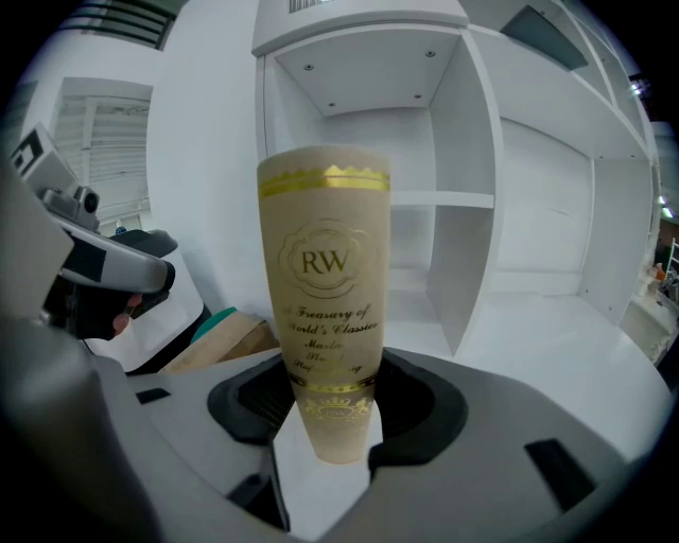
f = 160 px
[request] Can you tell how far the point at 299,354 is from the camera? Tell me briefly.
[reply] About 0.061 m.
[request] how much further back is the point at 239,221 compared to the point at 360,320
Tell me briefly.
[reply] Close to 0.444 m.
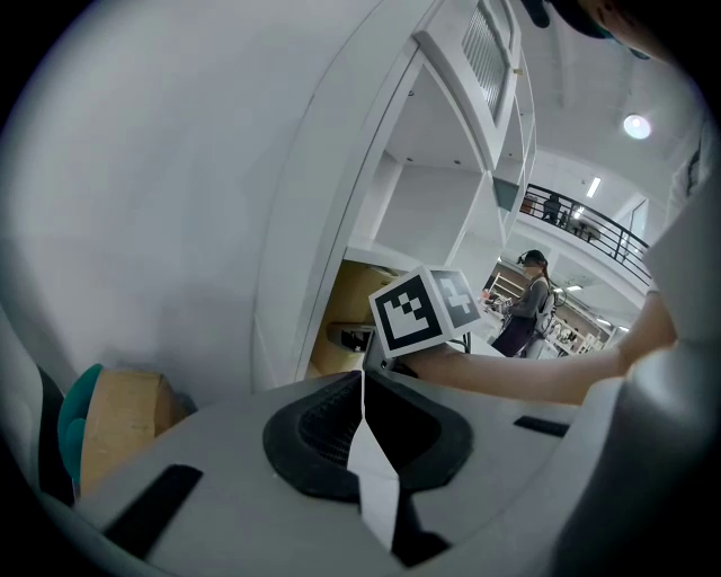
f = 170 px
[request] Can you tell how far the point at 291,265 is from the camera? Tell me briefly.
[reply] About 0.202 m.
